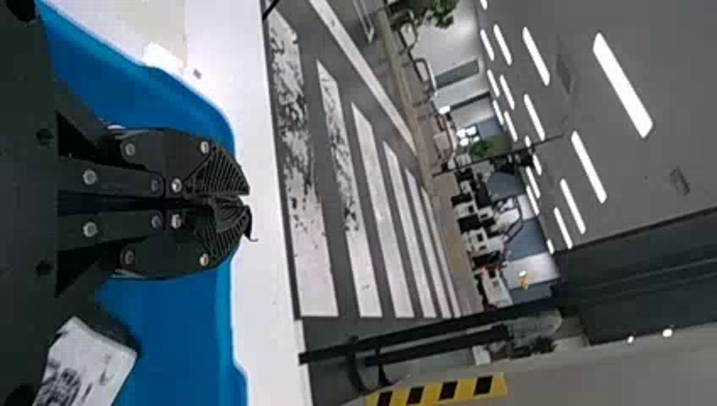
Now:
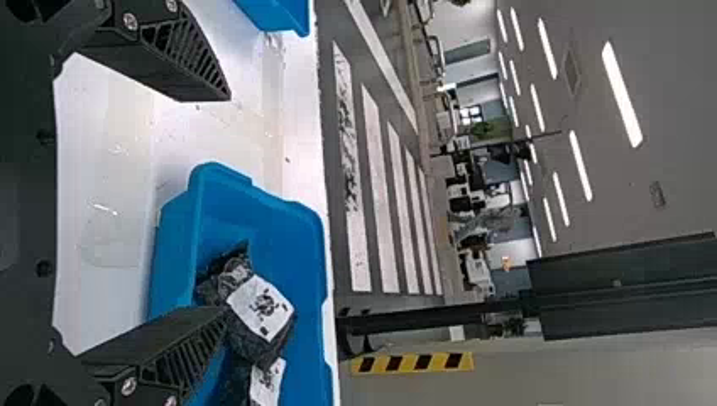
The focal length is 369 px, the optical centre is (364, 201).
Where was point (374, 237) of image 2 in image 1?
[380, 258]
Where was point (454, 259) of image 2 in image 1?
[469, 280]
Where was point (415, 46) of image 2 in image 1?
[403, 70]
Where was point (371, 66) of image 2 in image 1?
[360, 88]
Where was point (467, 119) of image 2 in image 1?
[465, 139]
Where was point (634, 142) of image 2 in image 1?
[643, 131]
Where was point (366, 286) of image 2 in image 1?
[375, 311]
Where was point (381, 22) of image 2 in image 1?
[367, 49]
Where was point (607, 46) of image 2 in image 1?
[599, 39]
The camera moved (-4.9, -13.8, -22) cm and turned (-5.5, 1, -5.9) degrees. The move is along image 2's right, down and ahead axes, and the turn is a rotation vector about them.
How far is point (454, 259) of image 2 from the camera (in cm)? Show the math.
In image 1: (469, 280)
Lens distortion: small
With the camera's turn undone = (469, 280) rotated by (5.5, -1, 5.9) degrees = (454, 253)
Disparity in y = 253 - 259 = -6 px, too small to triangulate
Depth by eye ≈ 720.8 cm
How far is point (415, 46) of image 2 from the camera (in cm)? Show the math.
In image 1: (403, 70)
Lens distortion: small
With the camera's turn undone = (403, 70) rotated by (5.5, -1, 5.9) degrees = (414, 34)
Disparity in y = 34 - 46 = -12 px
Pixels from centre = 34 - 201 = -167 px
Depth = (focal length * move down - pixels from centre * move ahead) / disparity = (369 * (-13.8) - (-167) * (-22)) / (-12) = (-5092.2 - 3674) / (-12) = -8766.2 / (-12) = 730.5 cm
